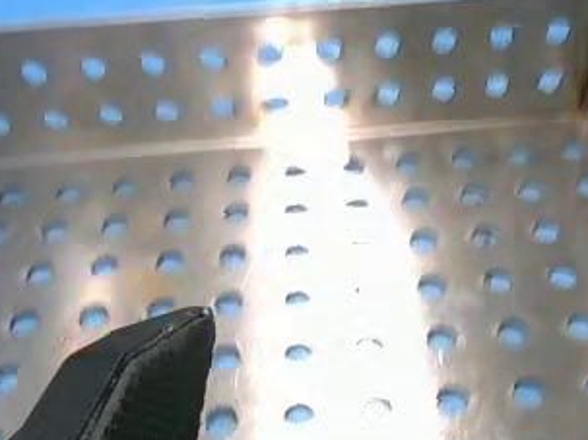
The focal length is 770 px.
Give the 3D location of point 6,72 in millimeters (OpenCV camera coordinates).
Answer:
(-77, -40, 219)

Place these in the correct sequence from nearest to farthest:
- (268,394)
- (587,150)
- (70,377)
(70,377) < (268,394) < (587,150)

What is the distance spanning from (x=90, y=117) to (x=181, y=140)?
0.085 ft

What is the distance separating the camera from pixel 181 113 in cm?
22.4

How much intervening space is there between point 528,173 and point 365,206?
4.6 centimetres

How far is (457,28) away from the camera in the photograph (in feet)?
0.677

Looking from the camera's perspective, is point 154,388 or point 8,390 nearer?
point 154,388

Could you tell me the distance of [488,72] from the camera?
0.700 feet

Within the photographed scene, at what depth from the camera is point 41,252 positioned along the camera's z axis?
0.659ft

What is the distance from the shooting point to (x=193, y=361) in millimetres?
97

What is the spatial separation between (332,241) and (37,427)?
12.4 centimetres

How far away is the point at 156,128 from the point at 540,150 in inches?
4.31

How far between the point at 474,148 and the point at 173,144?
0.086 metres

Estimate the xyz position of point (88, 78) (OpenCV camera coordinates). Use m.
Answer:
(-0.056, -0.039, 0.220)

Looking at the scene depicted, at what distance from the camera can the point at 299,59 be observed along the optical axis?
215 mm

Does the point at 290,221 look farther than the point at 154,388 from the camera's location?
Yes

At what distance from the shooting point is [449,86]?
0.716 ft

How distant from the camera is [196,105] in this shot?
0.224 metres

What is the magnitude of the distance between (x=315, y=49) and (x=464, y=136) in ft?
0.160

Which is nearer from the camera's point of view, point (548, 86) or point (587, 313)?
point (587, 313)

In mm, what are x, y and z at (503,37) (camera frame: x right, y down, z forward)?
(58, -51, 207)

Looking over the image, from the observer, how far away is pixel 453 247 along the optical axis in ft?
0.612

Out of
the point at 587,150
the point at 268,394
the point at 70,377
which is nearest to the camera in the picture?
the point at 70,377
